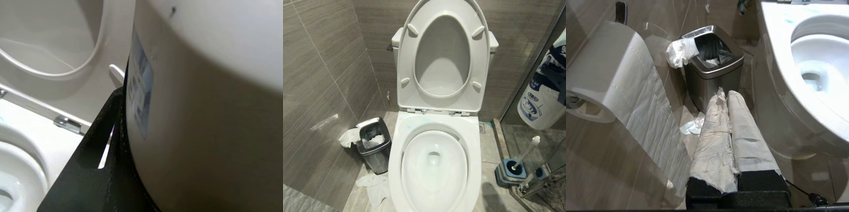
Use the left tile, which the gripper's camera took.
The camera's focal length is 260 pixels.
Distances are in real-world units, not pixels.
Pixel <63, 55> and pixel <34, 98> are 110 mm apart.
Seen from the camera, of pixel <17, 152> and pixel <63, 55> the further one is pixel <17, 152>.
Comparing pixel <18, 133> and pixel <15, 6>, the smaller distance from the camera belongs to pixel <15, 6>.
Relative to the camera, pixel <34, 98> sits at a depth of 502 mm.
